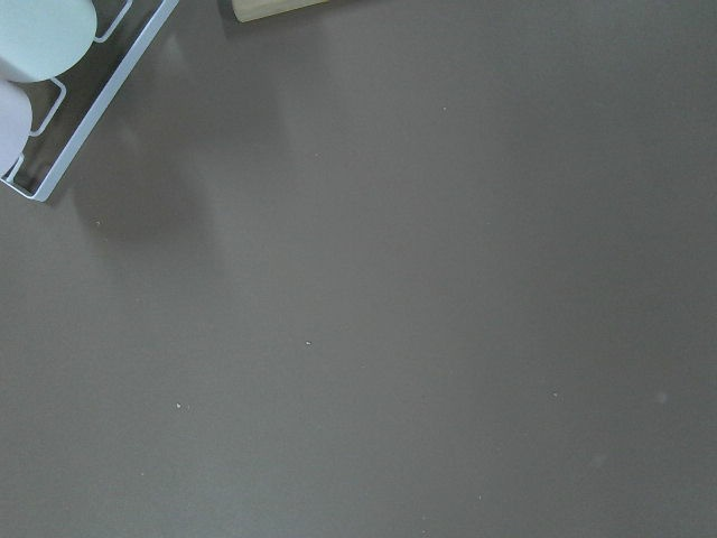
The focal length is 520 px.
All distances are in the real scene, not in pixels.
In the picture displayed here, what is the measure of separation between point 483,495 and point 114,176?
371 mm

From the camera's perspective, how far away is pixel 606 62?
0.391 metres

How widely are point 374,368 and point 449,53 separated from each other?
245mm

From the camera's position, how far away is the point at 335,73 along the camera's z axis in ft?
1.306

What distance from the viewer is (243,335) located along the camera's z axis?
0.397m

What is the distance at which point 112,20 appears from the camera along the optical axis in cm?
40.0

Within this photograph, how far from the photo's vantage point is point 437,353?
15.43 inches

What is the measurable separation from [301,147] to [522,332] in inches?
8.56

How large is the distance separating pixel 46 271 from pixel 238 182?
0.165m

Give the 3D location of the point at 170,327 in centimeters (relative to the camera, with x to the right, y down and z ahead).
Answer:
(-14.4, 4.3, 40.0)

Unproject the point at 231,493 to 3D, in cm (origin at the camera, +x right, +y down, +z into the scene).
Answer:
(-9.7, 16.8, 39.6)

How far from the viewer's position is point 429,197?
0.394 m

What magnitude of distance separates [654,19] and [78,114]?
1.457 ft

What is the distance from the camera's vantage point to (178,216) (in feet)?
1.315

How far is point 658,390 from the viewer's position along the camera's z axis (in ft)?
1.265

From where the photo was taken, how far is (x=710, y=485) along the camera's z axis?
38.3cm

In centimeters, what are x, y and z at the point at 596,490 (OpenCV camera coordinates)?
(17.6, 16.2, 38.6)

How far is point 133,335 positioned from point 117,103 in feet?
0.591
